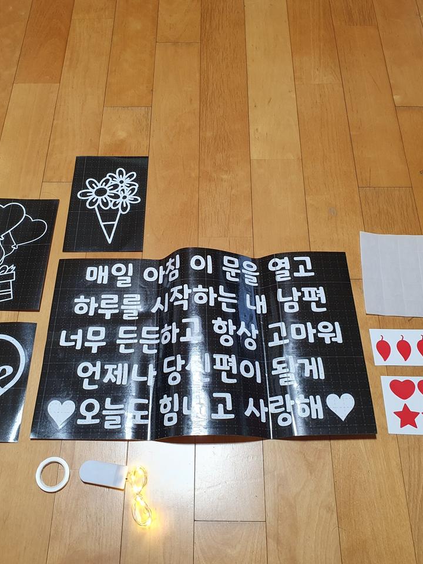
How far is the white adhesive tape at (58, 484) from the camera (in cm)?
61.4
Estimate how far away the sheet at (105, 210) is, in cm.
78.5
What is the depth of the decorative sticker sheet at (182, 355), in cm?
67.5
